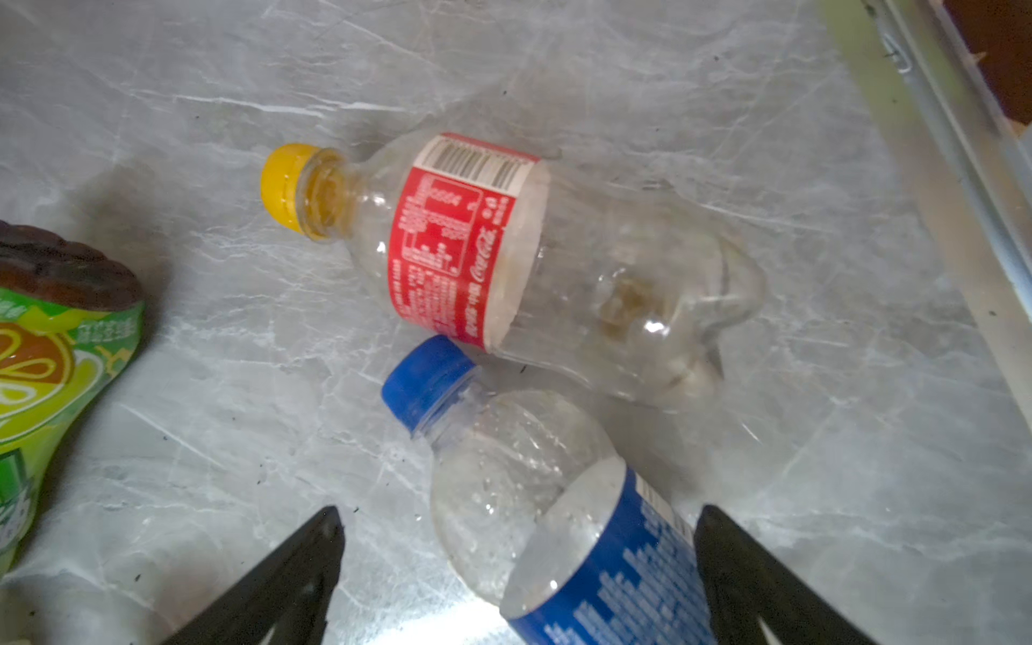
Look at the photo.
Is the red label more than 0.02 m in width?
Yes
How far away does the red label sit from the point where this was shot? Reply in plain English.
The red label is at a depth of 0.096 m.
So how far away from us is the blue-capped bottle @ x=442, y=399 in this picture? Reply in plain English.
From the lens, the blue-capped bottle @ x=442, y=399 is about 0.114 m away.
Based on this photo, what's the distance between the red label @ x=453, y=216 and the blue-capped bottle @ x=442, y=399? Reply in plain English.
Going straight from the red label @ x=453, y=216 to the blue-capped bottle @ x=442, y=399 covers 0.052 m.
